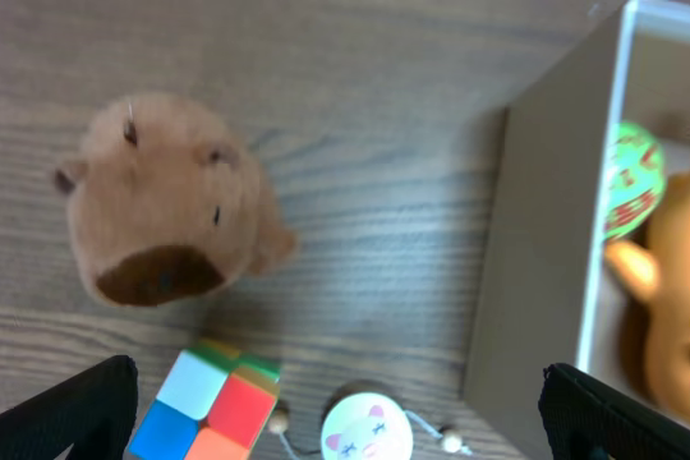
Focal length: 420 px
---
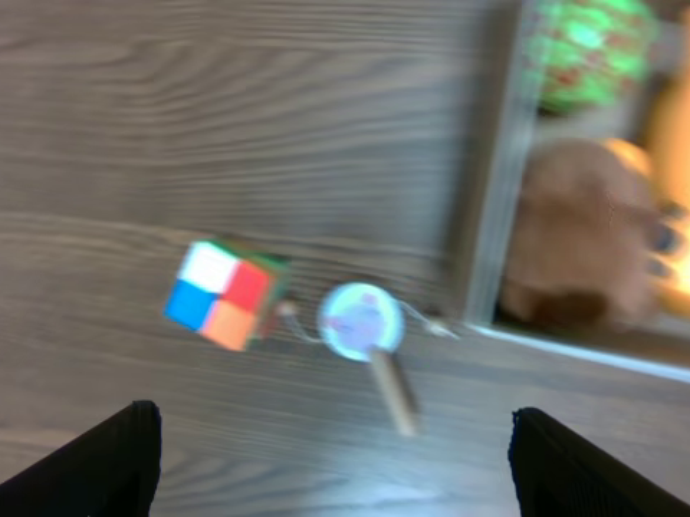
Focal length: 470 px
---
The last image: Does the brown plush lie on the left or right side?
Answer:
Right
